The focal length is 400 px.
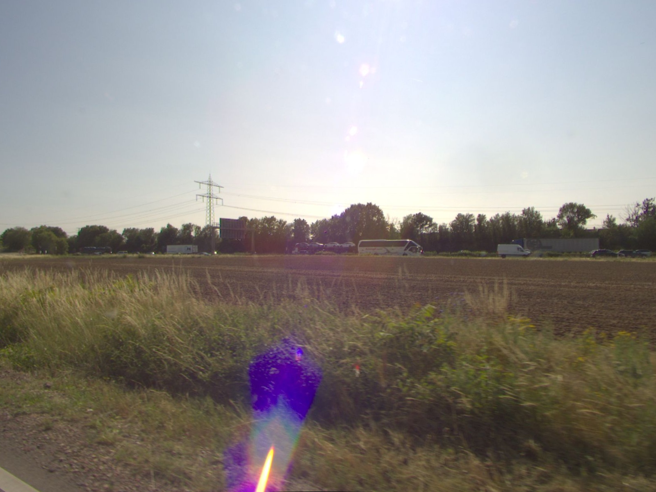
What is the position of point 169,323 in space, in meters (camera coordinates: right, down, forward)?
(-2.34, 1.11, 5.86)

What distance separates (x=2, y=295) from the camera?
811 centimetres

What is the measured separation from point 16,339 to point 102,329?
7.90ft

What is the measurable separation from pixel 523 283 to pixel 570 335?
47.2 ft

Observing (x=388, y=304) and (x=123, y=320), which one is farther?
(x=388, y=304)

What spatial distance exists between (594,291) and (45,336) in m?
18.8

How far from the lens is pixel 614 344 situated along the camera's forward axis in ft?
23.6

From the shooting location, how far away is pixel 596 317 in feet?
32.5

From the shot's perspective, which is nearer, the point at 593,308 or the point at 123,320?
the point at 123,320

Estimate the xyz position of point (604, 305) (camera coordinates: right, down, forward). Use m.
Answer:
(8.32, 1.74, 12.39)

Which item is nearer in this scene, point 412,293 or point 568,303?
point 568,303

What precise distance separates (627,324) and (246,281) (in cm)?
1522

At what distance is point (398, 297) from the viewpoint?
546 inches

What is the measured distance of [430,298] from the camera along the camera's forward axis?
45.5 feet

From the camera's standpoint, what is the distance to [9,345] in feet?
22.8

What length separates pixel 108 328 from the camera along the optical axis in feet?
19.4

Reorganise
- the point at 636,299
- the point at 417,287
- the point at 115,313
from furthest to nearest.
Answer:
the point at 417,287
the point at 636,299
the point at 115,313

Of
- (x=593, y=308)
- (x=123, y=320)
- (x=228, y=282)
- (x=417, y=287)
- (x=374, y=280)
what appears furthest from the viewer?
(x=374, y=280)

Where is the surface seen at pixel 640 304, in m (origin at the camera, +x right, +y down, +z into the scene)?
(9.80, 1.76, 12.96)

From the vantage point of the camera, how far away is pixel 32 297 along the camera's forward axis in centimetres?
789

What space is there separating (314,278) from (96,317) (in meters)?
16.2

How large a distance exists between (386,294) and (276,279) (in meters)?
7.64

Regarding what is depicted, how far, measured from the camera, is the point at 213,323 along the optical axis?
5.94 meters
